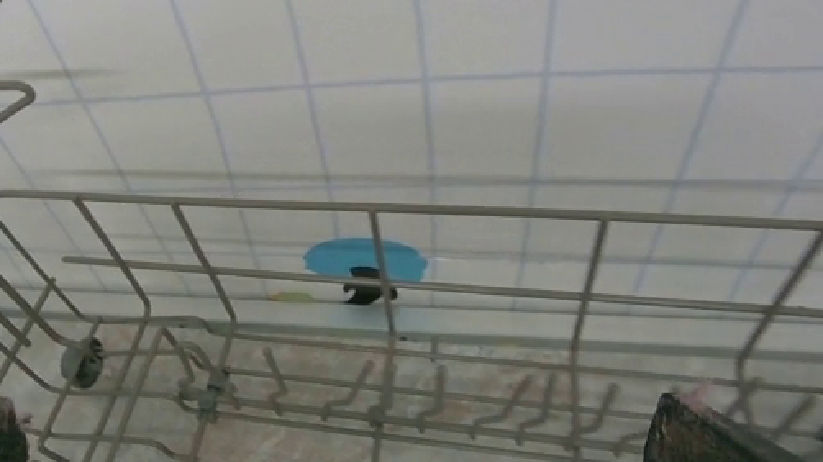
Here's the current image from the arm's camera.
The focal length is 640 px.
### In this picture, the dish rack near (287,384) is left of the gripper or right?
Left.

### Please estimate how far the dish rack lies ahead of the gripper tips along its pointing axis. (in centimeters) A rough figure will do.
27 cm.

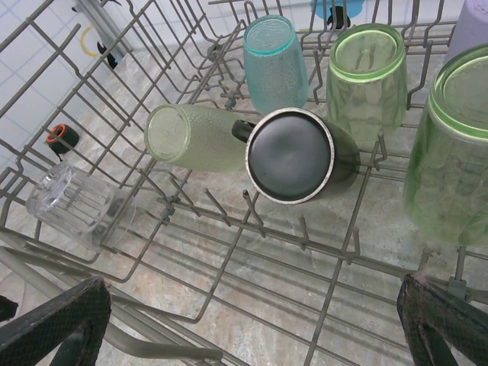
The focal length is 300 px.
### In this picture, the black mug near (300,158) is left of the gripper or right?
Right.

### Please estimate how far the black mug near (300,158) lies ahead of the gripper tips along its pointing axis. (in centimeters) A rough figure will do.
16 cm.

